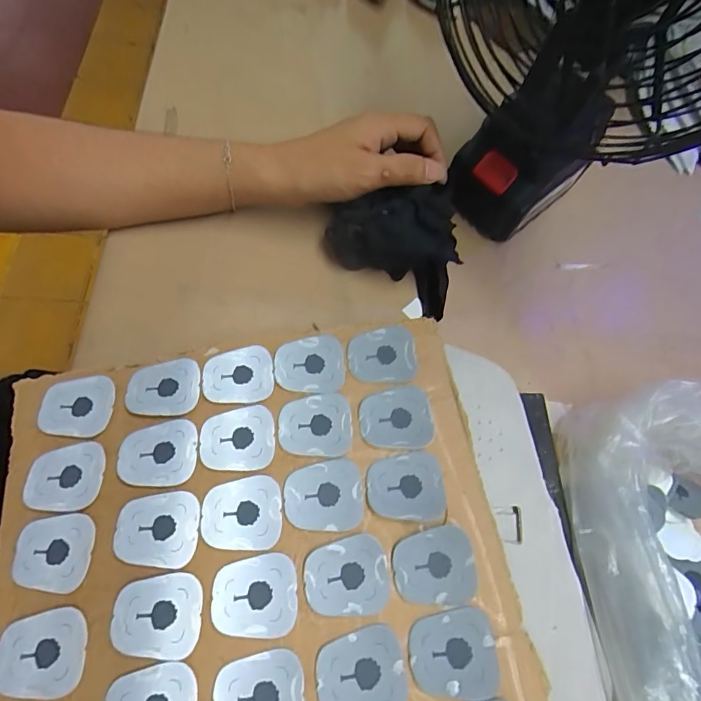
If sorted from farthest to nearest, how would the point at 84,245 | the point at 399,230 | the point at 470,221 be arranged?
the point at 84,245 → the point at 470,221 → the point at 399,230

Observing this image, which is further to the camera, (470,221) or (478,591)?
(470,221)

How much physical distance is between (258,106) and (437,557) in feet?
1.662

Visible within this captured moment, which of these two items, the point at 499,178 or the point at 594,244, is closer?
the point at 499,178

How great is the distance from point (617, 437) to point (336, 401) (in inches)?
6.42

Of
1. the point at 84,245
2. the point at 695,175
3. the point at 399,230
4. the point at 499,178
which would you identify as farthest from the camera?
the point at 84,245

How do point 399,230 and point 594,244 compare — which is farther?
point 594,244

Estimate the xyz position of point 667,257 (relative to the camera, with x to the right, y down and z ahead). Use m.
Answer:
(0.291, -0.086, 0.400)

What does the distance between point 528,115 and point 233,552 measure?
0.327 m

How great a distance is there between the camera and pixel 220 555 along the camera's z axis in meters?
0.207

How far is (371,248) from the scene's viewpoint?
31.2cm

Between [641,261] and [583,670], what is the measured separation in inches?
13.28

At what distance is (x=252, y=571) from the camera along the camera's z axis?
0.205m

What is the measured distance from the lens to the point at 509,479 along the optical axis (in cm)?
23.1

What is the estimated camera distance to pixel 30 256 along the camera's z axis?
1.089 metres

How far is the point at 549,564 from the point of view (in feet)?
0.712

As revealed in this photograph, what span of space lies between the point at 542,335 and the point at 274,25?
395 mm

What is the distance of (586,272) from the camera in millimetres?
379

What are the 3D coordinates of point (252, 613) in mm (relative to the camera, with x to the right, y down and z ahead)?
(-45, 120, 198)

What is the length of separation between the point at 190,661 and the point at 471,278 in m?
0.305

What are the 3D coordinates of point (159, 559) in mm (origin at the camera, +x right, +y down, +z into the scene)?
(-90, 99, 206)

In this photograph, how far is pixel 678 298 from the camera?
15.15 inches

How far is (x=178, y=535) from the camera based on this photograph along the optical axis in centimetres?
21.1
